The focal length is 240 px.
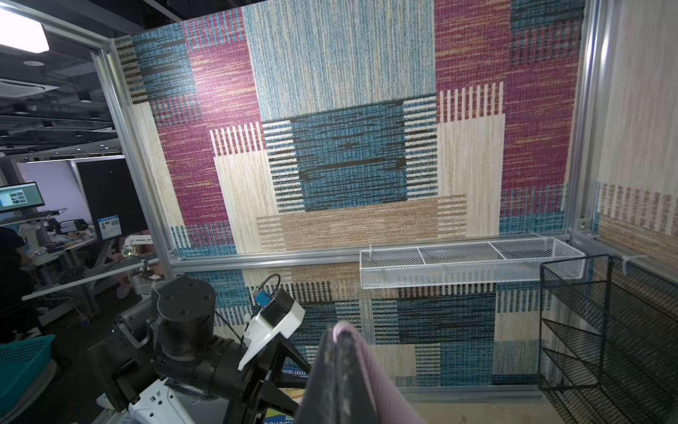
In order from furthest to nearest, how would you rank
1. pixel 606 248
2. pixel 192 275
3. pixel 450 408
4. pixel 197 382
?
pixel 192 275 > pixel 450 408 > pixel 606 248 > pixel 197 382

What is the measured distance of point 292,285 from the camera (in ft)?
2.214

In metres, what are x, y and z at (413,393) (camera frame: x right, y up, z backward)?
(0.230, -0.506, -0.699)

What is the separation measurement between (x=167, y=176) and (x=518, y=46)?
0.843 m

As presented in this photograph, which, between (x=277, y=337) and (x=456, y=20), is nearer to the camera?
(x=277, y=337)

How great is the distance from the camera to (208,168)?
604 millimetres

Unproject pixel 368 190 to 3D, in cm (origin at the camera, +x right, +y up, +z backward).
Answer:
(8.1, 4.3, -57.9)

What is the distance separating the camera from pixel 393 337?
2.236ft

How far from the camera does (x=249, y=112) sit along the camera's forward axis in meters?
0.557

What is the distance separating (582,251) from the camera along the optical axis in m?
0.503

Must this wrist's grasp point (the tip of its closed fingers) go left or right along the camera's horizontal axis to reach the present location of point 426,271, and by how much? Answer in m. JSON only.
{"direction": "right", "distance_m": 0.201}

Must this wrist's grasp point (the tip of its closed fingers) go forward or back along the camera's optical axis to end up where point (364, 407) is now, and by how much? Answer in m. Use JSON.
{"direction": "back", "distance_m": 0.035}

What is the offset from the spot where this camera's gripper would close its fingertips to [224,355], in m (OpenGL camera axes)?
(-0.139, -0.122, -0.205)

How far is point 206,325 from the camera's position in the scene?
0.275 m

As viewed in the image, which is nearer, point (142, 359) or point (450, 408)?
point (142, 359)

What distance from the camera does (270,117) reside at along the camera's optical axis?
21.84 inches

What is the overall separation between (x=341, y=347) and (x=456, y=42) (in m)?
0.589

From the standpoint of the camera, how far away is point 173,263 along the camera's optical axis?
0.661 m

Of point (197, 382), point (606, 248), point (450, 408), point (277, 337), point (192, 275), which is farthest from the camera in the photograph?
point (192, 275)

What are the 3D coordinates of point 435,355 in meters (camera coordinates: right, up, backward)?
(0.287, -0.391, -0.683)

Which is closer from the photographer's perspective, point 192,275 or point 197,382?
point 197,382

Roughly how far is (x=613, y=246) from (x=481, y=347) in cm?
38.0

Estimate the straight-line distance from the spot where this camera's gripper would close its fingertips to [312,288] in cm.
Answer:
60.0

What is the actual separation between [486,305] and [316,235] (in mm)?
479

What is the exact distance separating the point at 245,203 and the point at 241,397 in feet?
1.414

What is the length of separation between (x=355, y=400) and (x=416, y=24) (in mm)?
594

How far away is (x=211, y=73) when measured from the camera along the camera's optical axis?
54.0cm
